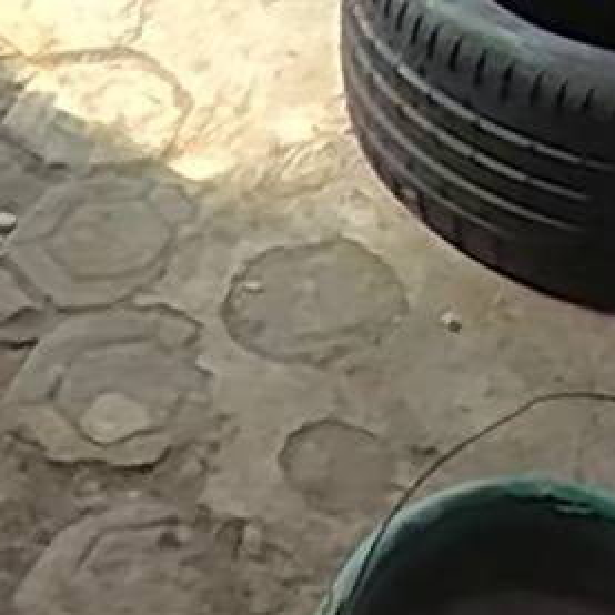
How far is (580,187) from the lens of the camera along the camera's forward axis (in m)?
1.263

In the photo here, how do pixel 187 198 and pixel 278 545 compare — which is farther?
pixel 187 198

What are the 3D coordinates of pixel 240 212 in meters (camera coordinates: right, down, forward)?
(-0.066, -0.095, 1.442)

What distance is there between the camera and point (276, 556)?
3.873 feet

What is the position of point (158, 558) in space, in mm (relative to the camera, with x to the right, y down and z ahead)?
(-118, 200, 1180)

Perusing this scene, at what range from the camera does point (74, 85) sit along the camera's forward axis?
5.232 ft

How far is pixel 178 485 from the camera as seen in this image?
1235 mm

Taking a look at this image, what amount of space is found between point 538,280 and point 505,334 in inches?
2.63

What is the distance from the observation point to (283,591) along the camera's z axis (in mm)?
1160

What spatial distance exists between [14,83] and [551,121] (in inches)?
25.83

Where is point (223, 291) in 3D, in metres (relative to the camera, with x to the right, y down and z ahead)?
(-0.079, -0.015, 1.370)

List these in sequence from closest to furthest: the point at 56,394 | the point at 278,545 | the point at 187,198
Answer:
the point at 278,545 → the point at 56,394 → the point at 187,198

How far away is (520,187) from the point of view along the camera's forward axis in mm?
1290

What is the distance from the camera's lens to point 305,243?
142.3 centimetres

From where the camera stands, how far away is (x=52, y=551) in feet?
3.907

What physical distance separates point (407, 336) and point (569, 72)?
0.979 feet

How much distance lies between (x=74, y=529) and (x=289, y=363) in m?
0.241

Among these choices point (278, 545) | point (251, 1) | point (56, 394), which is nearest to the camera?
point (278, 545)

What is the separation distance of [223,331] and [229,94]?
32.7 centimetres

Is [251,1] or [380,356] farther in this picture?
[251,1]

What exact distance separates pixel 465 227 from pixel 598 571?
46.7 cm

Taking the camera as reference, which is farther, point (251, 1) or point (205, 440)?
point (251, 1)

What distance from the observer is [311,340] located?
1.330m
